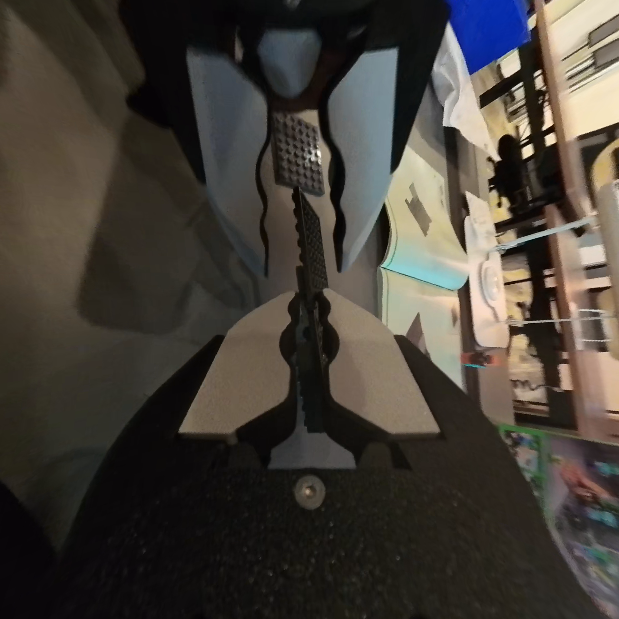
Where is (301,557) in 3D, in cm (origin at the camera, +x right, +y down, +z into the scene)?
(-0.1, 4.0, 4.2)

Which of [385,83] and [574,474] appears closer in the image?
[385,83]

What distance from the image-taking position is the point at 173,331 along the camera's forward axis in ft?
0.490

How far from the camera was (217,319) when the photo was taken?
16.6 cm

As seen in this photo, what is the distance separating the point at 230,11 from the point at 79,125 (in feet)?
0.347

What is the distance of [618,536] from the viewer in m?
0.301

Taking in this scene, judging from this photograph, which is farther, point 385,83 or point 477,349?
point 477,349

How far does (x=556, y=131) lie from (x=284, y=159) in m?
1.854

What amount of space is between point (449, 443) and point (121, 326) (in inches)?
5.98

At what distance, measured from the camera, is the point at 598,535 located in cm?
31.1

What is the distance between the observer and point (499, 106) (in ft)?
12.418

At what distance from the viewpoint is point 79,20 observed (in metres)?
0.140

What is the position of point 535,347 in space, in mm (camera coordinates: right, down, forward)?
(1224, 207, 1407)

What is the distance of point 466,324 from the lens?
401 millimetres

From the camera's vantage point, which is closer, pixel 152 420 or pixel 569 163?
pixel 152 420

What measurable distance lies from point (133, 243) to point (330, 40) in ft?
0.427

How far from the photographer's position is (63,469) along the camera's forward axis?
0.379 ft
